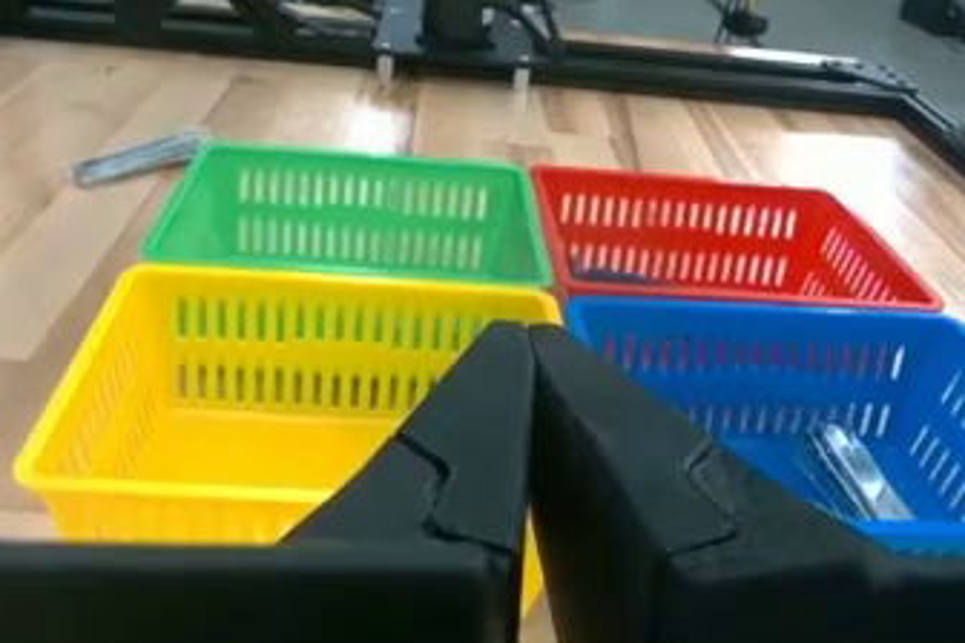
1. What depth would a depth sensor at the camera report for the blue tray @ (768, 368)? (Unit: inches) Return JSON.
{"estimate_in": 13.7}
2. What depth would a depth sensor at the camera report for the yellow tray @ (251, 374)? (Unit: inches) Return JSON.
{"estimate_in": 13.4}
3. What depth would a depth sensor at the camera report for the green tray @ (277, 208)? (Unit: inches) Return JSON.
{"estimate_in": 17.3}
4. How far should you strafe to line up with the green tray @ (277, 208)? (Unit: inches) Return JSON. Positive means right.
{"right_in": -3.7}
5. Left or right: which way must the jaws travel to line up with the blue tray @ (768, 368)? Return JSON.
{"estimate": "right"}
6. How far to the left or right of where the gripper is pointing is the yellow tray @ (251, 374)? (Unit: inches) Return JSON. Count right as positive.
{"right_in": -3.3}
